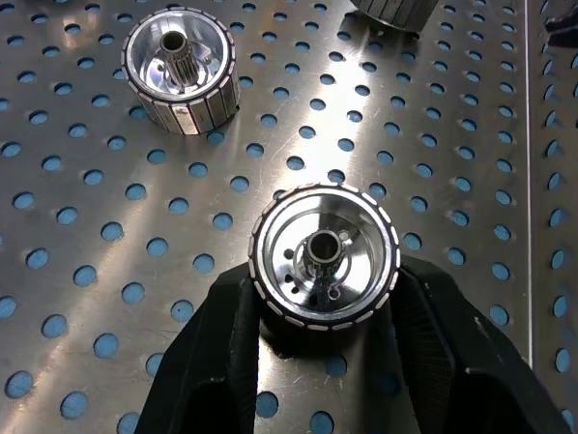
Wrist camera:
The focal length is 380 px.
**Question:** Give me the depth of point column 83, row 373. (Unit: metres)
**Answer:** 0.097

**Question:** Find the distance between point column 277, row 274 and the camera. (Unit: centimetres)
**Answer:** 9.6

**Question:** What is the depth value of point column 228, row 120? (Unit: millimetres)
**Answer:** 137

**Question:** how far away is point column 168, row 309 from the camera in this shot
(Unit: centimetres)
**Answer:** 10.6

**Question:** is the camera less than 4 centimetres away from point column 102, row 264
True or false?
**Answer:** false

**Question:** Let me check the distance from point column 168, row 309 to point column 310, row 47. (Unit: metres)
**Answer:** 0.116

